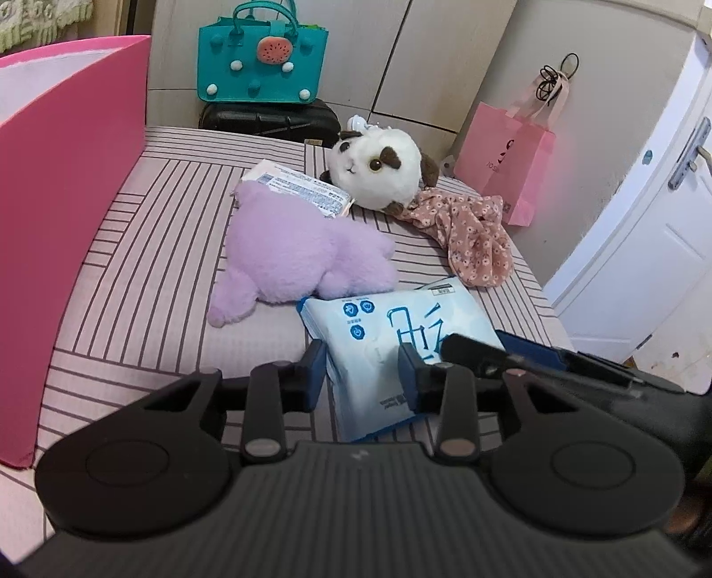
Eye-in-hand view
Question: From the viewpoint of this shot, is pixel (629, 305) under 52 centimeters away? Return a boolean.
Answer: False

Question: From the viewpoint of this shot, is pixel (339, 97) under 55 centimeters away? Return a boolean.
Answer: False

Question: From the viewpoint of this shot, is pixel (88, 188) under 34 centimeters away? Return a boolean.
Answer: True

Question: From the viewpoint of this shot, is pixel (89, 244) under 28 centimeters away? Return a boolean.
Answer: True

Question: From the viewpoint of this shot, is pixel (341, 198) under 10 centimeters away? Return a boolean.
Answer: False

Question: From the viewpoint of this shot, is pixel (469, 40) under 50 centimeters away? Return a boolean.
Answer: False

